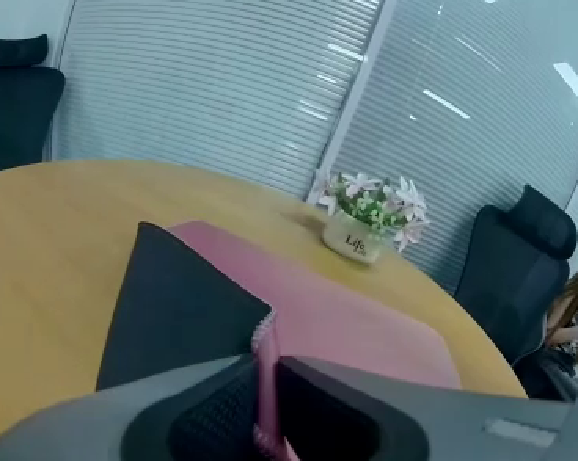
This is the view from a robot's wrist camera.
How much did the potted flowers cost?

Can't tell from the photo.

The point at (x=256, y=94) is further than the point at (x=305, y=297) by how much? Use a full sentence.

Measured from the camera, the point at (x=256, y=94) sits behind the point at (x=305, y=297) by 382 mm.

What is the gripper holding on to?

The gripper is pinching the stitched edge of a pink mat, part of which is folded over.

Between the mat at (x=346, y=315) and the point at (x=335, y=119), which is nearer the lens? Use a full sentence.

Between the point at (x=335, y=119) and the mat at (x=346, y=315), the lens is nearest to the mat at (x=346, y=315).

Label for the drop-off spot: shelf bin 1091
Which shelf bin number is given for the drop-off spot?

The drop-off spot is shelf bin 1091.

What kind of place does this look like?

It looks like an office or meeting room with a wooden-coloured table, dark chairs and window blinds.

